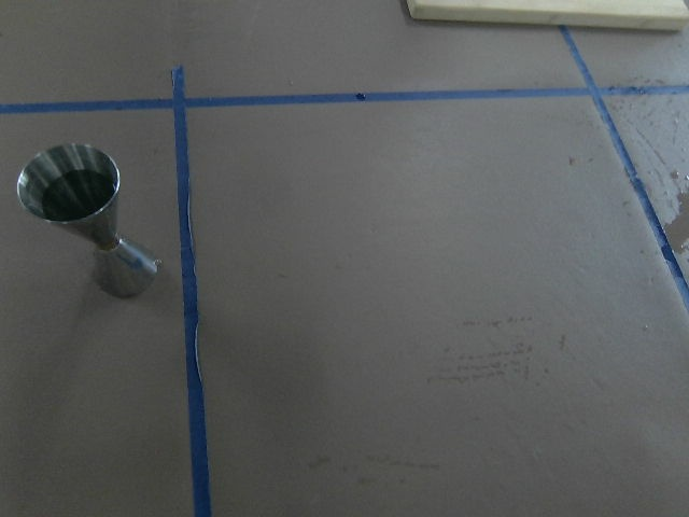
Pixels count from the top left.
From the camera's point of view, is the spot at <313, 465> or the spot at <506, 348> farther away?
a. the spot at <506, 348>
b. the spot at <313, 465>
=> a.
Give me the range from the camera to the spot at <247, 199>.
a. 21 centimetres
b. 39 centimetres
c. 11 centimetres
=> b.
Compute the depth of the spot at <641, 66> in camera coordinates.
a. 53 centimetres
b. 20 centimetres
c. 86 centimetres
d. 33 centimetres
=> a.
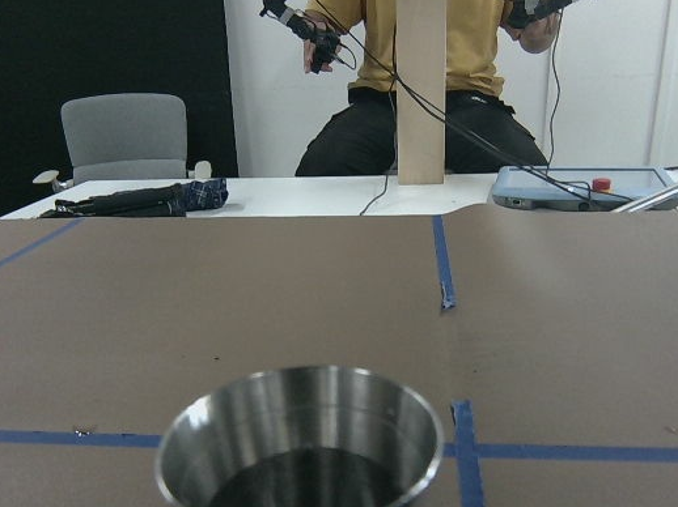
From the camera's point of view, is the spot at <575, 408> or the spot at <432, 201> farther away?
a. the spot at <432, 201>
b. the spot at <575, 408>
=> a.
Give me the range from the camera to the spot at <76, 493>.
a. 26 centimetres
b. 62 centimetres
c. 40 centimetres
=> a.
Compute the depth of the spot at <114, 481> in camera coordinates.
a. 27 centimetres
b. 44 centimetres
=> a.
